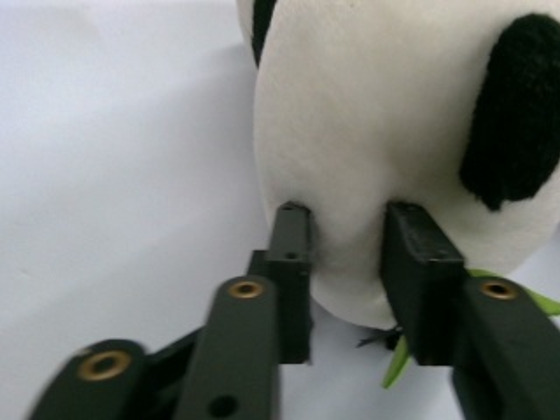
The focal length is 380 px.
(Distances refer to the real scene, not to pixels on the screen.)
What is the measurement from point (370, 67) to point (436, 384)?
138 mm

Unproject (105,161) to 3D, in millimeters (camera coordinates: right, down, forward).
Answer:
(-79, -22, 181)

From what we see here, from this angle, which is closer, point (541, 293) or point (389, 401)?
point (389, 401)

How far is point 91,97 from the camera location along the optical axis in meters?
0.20

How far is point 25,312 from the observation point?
135 mm

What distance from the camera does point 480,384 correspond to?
0.06 m

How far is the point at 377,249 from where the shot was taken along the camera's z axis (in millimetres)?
100

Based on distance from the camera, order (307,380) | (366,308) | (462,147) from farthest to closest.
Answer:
1. (307,380)
2. (366,308)
3. (462,147)

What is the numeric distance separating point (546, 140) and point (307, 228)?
55 mm

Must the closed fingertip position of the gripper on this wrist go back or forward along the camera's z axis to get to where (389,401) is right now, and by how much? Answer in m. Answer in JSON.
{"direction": "forward", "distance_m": 0.035}

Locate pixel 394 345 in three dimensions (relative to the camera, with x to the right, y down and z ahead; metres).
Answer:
(0.050, 0.059, 0.161)

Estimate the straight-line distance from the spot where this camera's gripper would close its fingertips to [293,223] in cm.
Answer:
2.8

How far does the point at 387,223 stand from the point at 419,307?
0.084 feet

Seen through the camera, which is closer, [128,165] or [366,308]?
[366,308]

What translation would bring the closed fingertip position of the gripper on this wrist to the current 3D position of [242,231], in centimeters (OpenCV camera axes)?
(-3.7, 0.3, 6.6)

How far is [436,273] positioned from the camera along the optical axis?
0.07 metres

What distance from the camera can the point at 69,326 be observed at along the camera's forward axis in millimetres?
135

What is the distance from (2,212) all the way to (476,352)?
0.17 metres

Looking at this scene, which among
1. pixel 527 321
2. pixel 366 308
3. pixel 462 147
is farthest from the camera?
pixel 366 308

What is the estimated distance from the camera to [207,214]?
0.588ft

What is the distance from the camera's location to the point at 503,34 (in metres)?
0.07

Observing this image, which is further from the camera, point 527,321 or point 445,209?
point 445,209

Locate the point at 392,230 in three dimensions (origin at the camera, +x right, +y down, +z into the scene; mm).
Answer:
(27, 5, 89)

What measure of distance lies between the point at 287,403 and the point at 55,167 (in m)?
0.14

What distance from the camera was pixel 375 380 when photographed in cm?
15.1

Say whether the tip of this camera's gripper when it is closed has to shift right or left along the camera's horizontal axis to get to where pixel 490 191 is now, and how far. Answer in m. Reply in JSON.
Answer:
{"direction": "right", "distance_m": 0.030}

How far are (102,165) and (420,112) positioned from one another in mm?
143
